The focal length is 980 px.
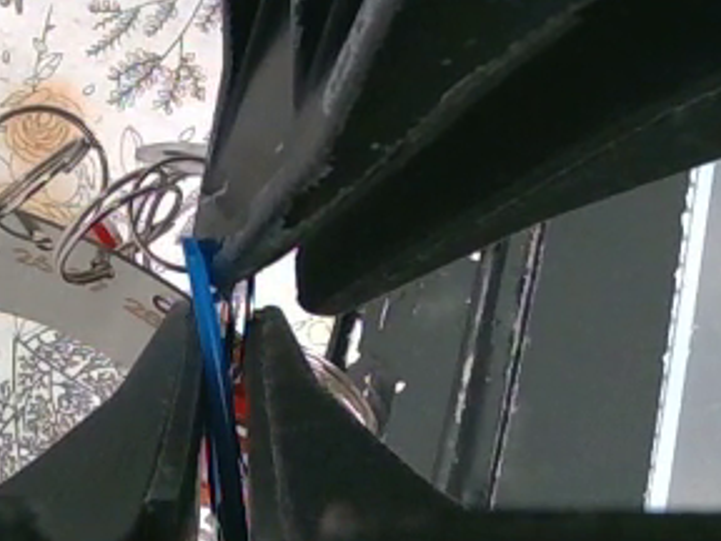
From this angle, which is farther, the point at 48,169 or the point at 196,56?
the point at 196,56

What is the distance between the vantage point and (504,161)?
0.105 metres

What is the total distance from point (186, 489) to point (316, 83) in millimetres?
46

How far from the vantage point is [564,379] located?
0.361 m

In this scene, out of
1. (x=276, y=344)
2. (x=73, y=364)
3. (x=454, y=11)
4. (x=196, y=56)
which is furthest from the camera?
(x=196, y=56)

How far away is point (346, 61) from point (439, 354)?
265 millimetres

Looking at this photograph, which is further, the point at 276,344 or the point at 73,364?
the point at 73,364

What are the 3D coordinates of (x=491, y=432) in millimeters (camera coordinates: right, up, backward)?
(44, -55, -348)

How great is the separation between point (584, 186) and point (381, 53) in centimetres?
3.2

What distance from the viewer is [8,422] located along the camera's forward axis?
0.959 feet

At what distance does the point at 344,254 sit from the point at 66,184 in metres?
0.208

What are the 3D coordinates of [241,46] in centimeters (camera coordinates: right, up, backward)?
(-1.5, 2.9, -12.5)

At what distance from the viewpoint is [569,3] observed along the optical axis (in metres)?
0.076

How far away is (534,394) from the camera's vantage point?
356 mm

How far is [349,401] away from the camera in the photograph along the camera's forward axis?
1.078 ft

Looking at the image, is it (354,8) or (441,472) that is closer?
(354,8)

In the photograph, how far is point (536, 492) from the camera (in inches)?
13.72

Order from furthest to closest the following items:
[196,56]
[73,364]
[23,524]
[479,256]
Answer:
[479,256] > [196,56] > [73,364] > [23,524]

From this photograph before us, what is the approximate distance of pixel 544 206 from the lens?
109 mm

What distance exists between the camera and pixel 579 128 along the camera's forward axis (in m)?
0.097

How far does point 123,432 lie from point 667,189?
0.336m

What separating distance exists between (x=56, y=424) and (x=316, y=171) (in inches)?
8.79

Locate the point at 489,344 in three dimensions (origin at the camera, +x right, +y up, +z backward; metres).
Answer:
(0.045, -0.026, -0.355)
